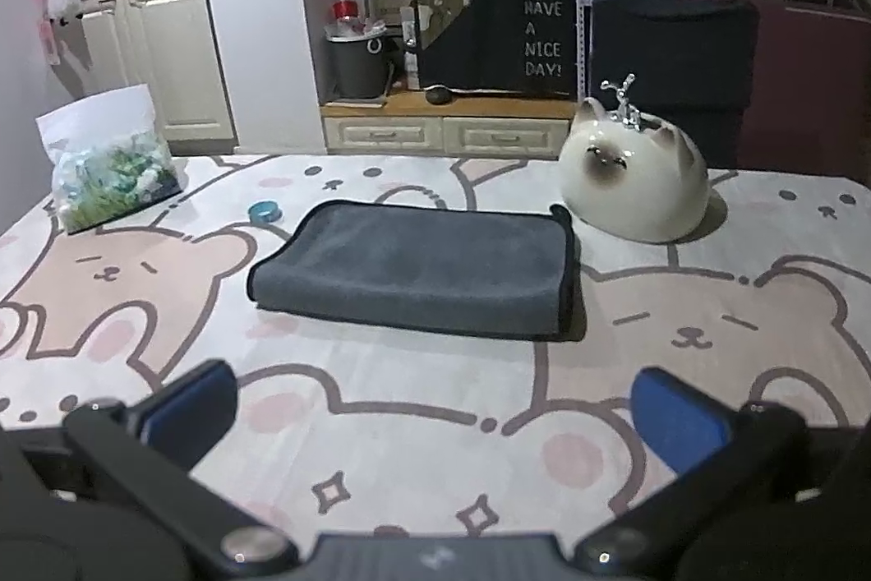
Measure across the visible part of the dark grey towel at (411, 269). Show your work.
Actual size ≈ 30.8 cm
Endpoints: (255, 266), (577, 273)
Size in pixels = √((577 − 255)² + (273 − 266)²) = 322 px
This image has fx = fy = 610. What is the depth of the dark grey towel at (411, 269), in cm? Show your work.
Depth = focal length × actual size ÷ size in pixels = 610 × 30.8 ÷ 322 = 58.3 cm
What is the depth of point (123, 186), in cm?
75.1
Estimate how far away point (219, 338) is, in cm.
54.1
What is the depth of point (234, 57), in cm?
241.5
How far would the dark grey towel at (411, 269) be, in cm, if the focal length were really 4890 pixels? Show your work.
Depth = focal length × actual size ÷ size in pixels = 4890 × 30.8 ÷ 322 = 467.7 cm
